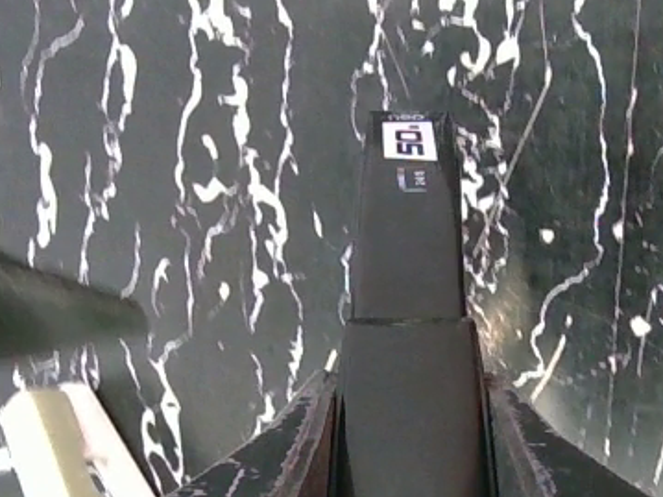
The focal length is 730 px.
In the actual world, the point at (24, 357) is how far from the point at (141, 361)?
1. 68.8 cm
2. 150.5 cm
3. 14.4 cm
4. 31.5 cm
3.
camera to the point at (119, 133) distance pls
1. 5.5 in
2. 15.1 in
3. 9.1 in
2.
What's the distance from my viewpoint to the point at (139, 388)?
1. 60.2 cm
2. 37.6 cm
2.
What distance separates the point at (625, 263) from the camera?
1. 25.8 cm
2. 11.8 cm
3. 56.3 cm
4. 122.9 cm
1.
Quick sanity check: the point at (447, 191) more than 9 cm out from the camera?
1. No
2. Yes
2.
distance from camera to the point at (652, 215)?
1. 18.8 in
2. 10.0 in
2.
